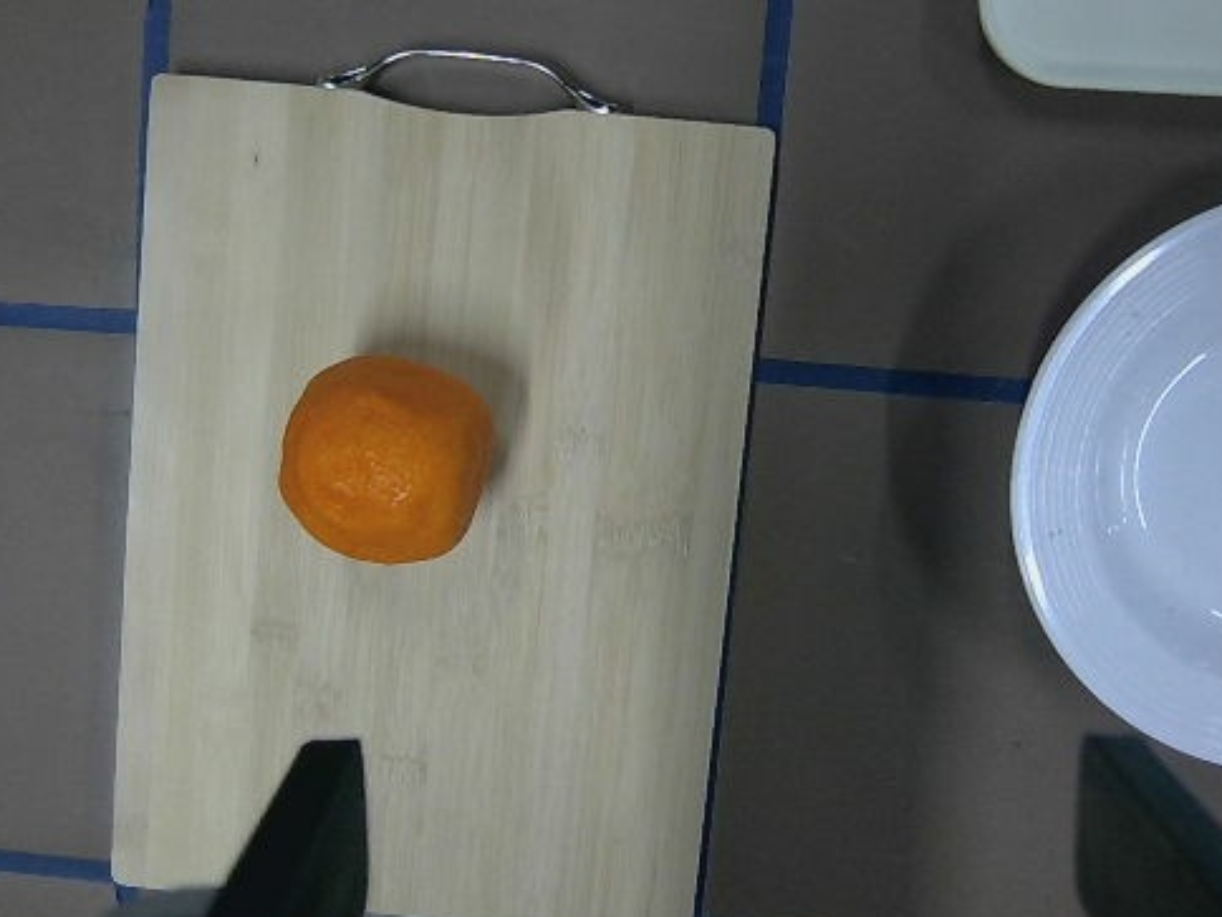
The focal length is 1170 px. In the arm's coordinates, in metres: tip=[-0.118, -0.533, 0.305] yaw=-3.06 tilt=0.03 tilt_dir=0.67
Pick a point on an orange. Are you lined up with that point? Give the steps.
Orange: at (392, 438)
Spot straight below the gripper: (670, 400)
Offset right in the picture: about -0.095 m
Offset up in the picture: about -0.001 m
Picture right, in the arm's axes = (cos(yaw), sin(yaw)) = (cos(-3.06), sin(-3.06)) = (-0.997, -0.082)
Picture up, in the arm's axes = (-sin(yaw), cos(yaw)) = (0.082, -0.997)
Move = offset right * picture right + offset up * picture up = -0.095 * (-0.997, -0.082) + (-0.001) * (0.082, -0.997) = (0.095, 0.009) m
Target = tip + move = (-0.118, -0.533) + (0.095, 0.009) = (-0.023, -0.524) m
Length of the move = sqrt(0.095^2 + 0.009^2) = 0.095 m
Lined up (within 0.02 m)? 0.095 >= 0.02, so no
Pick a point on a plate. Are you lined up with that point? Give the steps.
Plate: at (1215, 468)
Spot straight below the gripper: (670, 400)
Offset right in the picture: about 0.213 m
Offset up in the picture: about -0.027 m
Picture right, in the arm's axes = (cos(yaw), sin(yaw)) = (cos(-3.06), sin(-3.06)) = (-0.997, -0.082)
Picture up, in the arm's axes = (-sin(yaw), cos(yaw)) = (0.082, -0.997)
Move = offset right * picture right + offset up * picture up = 0.213 * (-0.997, -0.082) + (-0.027) * (0.082, -0.997) = (-0.215, 0.009) m
Target = tip + move = (-0.118, -0.533) + (-0.215, 0.009) = (-0.333, -0.524) m
Length of the move = sqrt((-0.215)^2 + 0.009^2) = 0.215 m
Lined up (within 0.02 m)? 0.215 >= 0.02, so no
